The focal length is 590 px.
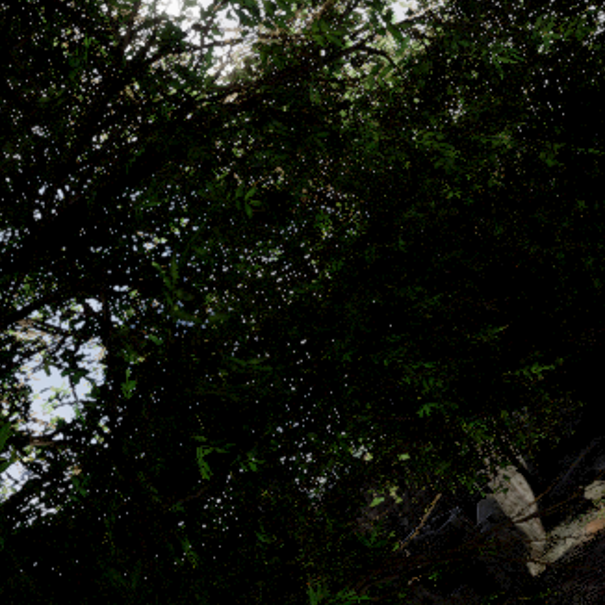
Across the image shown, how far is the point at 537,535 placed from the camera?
18.6 meters

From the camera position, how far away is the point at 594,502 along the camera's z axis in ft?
58.7

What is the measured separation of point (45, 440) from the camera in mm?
1820

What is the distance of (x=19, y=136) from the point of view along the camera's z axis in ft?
5.88

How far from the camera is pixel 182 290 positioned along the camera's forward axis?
2.48 ft

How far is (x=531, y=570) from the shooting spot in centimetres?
1630

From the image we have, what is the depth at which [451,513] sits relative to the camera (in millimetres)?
15360

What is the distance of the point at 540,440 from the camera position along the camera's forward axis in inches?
1026
